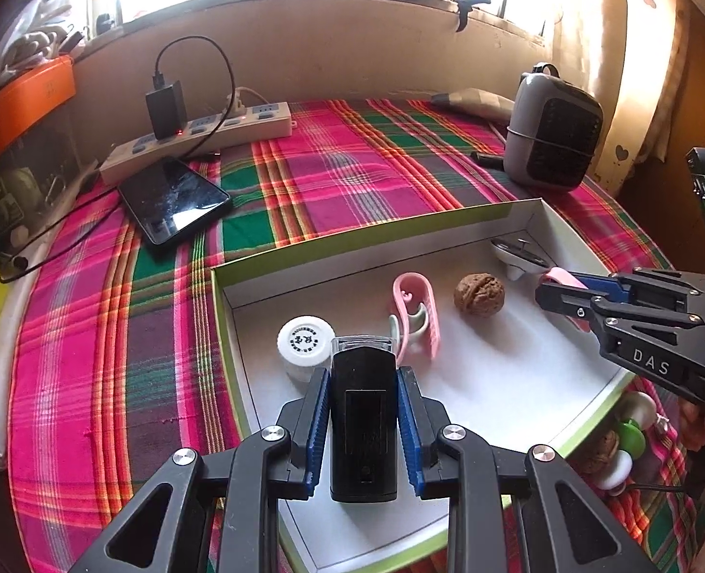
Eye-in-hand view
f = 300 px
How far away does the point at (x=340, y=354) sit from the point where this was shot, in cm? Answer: Its depth is about 11.2 cm.
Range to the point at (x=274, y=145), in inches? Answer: The camera is 11.7 in from the point at (x=274, y=145).
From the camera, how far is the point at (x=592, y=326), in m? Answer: 0.119 m.
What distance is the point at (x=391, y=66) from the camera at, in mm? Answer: Looks like 416 mm.
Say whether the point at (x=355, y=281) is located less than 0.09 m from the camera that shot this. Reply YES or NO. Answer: NO
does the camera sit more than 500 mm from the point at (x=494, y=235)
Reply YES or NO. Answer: NO
